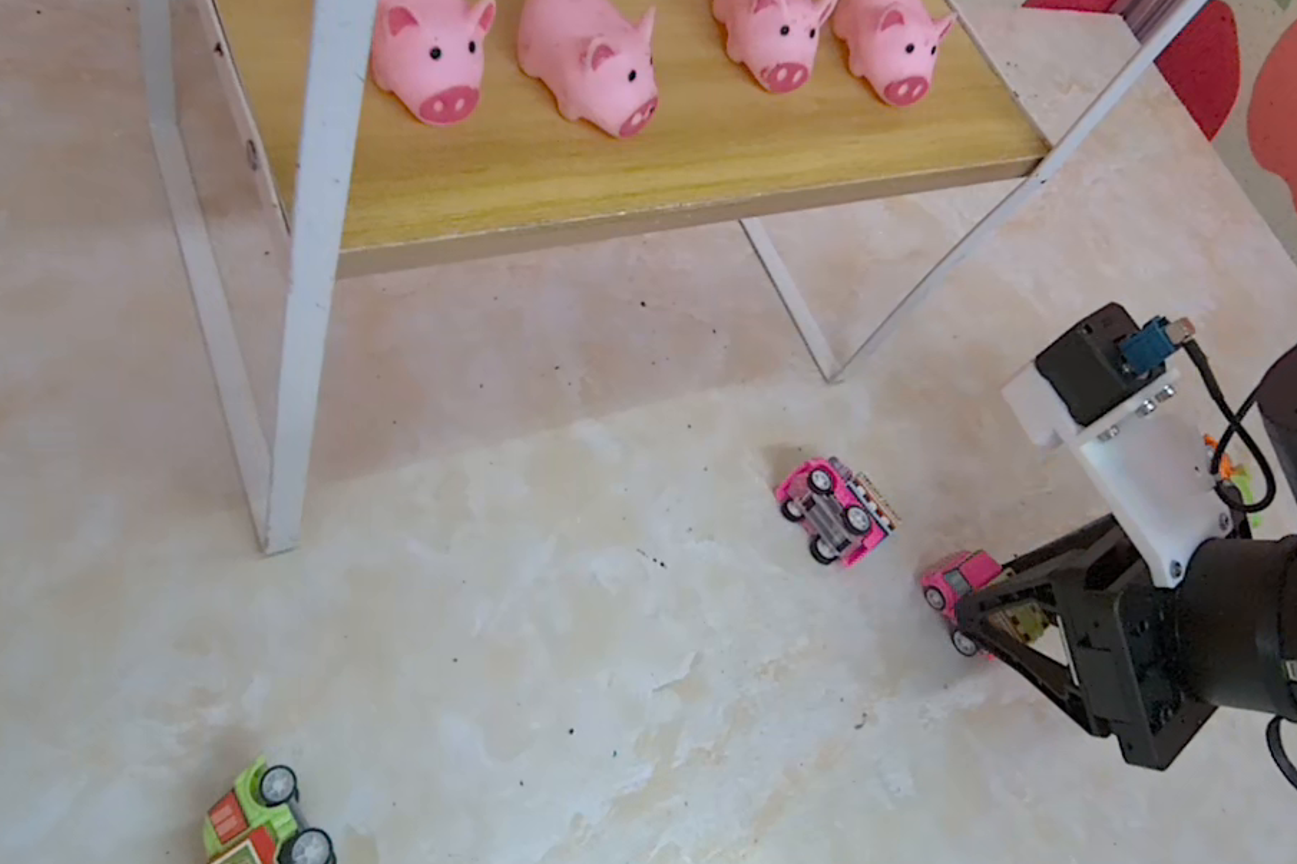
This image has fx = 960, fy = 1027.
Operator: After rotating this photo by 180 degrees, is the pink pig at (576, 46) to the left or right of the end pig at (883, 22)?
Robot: right
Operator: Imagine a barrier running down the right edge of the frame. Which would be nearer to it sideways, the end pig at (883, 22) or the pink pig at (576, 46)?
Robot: the end pig
